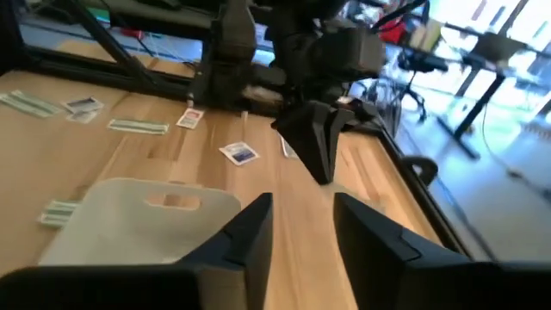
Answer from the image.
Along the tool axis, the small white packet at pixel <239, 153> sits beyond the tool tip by 0.343 m.
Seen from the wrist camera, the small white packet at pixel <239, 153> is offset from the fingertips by 0.080 m left.
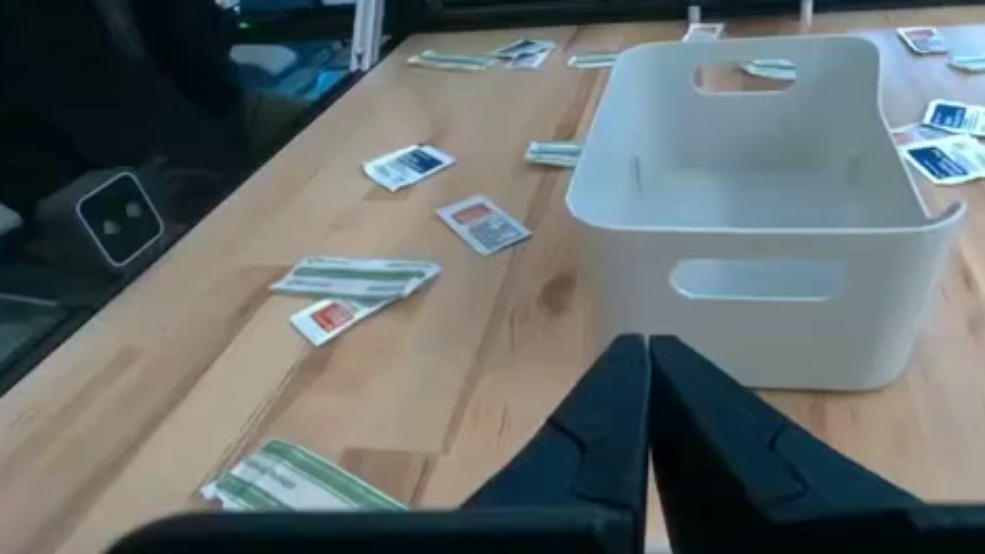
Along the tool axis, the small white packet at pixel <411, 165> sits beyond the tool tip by 0.364 m.
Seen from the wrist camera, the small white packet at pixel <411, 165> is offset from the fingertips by 0.134 m left.
